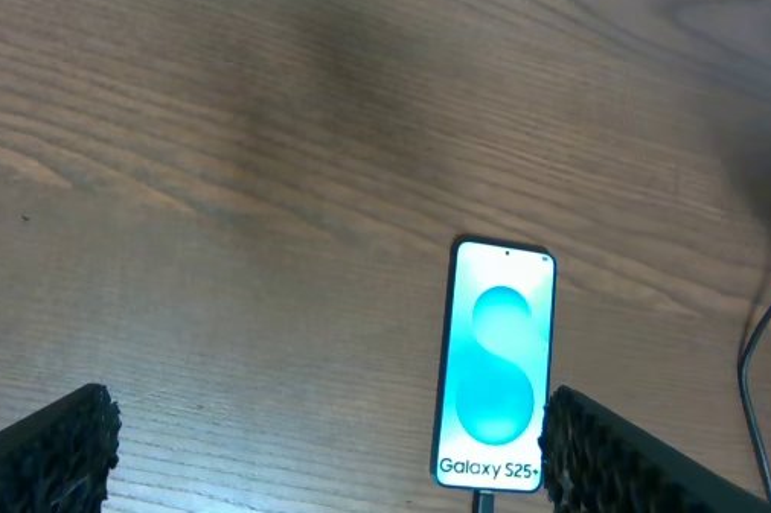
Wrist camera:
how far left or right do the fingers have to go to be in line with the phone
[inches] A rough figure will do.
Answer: Right 4 inches
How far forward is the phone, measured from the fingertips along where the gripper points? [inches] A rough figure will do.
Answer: 7 inches
